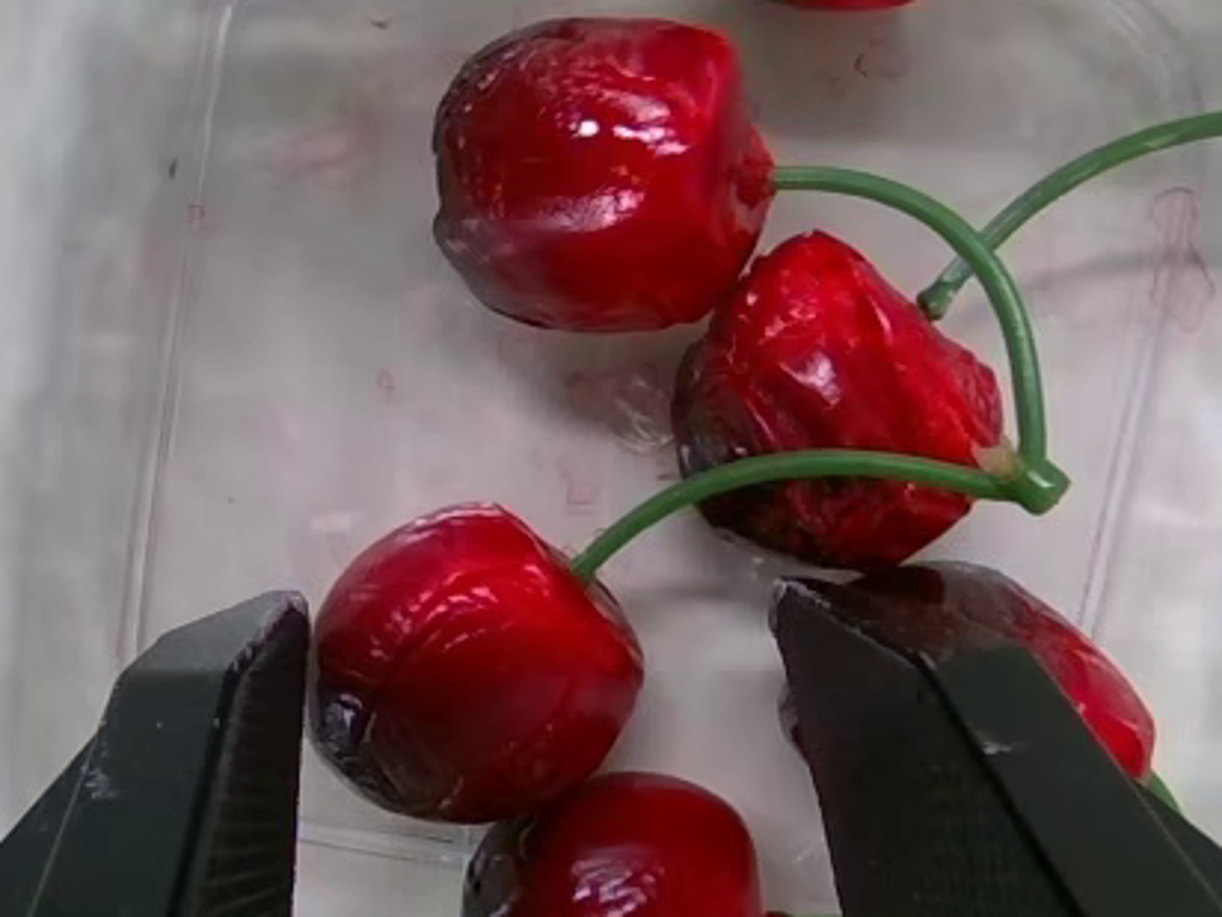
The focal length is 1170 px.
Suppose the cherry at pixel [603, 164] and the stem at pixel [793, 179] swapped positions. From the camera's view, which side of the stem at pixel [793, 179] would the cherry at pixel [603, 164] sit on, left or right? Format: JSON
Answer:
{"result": "right"}
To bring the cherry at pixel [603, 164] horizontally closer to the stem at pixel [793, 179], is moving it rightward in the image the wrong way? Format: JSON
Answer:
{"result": "no"}
